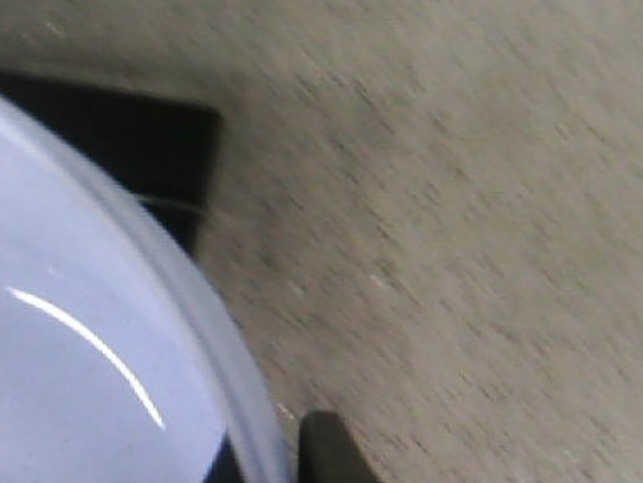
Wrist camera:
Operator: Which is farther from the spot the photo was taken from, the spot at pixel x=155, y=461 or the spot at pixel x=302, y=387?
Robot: the spot at pixel x=302, y=387
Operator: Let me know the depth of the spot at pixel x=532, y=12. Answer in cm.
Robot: 32.5 cm
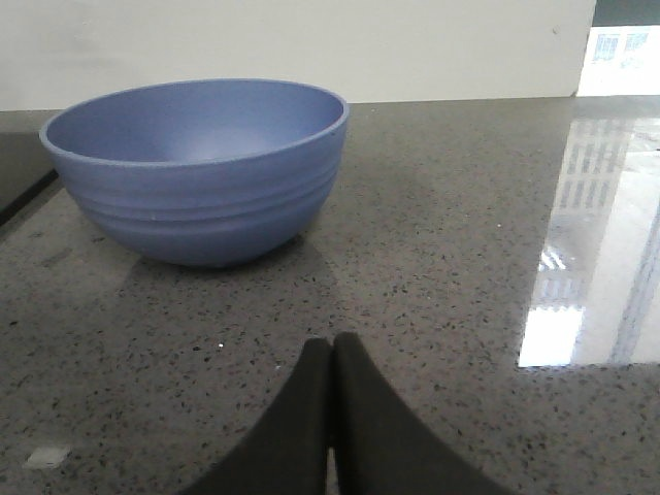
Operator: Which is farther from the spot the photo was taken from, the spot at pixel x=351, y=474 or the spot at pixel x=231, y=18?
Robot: the spot at pixel x=231, y=18
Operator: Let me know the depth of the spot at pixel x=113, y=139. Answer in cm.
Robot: 29.2 cm
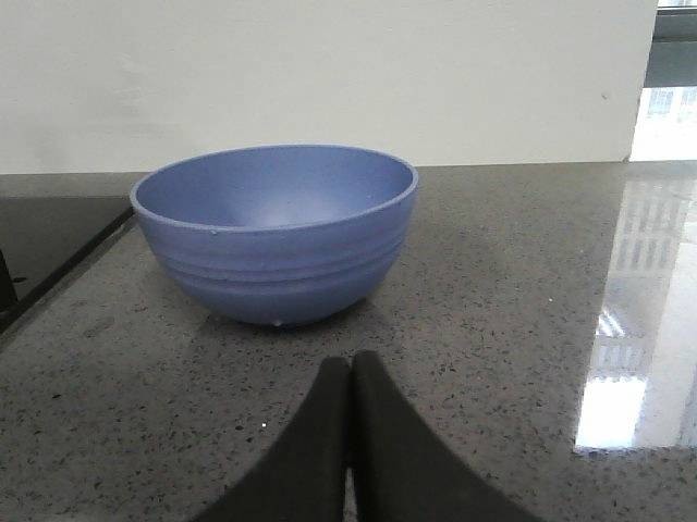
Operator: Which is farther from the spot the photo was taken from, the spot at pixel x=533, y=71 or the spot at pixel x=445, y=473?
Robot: the spot at pixel x=533, y=71
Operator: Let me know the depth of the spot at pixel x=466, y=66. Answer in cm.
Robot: 52.9 cm
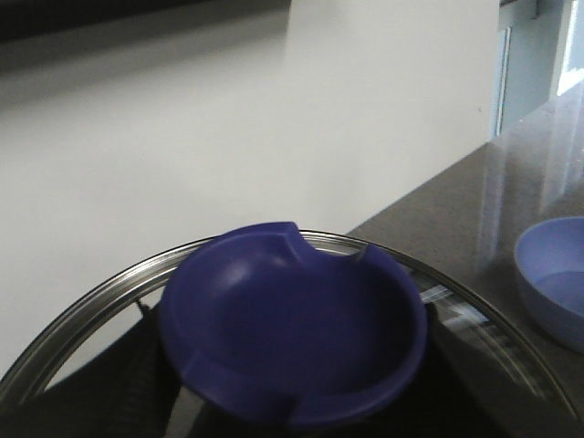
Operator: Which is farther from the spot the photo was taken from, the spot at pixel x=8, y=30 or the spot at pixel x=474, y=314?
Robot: the spot at pixel x=8, y=30
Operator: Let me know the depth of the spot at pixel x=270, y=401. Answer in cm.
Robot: 8.9 cm
